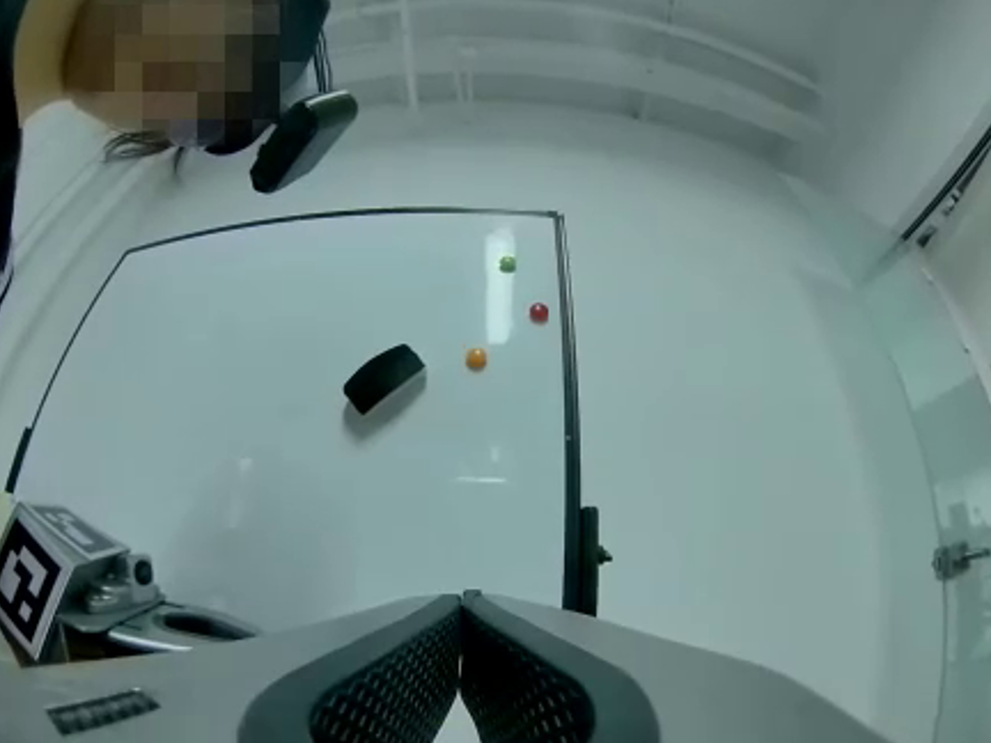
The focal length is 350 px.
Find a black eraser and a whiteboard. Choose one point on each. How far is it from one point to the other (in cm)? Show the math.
Black eraser: pixel (386, 379), depth ≈ 43.2 cm
Whiteboard: pixel (262, 480), depth ≈ 42.3 cm
Offset in the image plane ≈ 21.6 cm
Depth offset = 43.2 − 42.3 = 0.9 cm
Total distance = √(offset in the image plane² + depth offset²) = √(21.6² + 0.9²) = 21.6 cm
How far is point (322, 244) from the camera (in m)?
0.59
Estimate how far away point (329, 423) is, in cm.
45.1
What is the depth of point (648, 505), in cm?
72.5
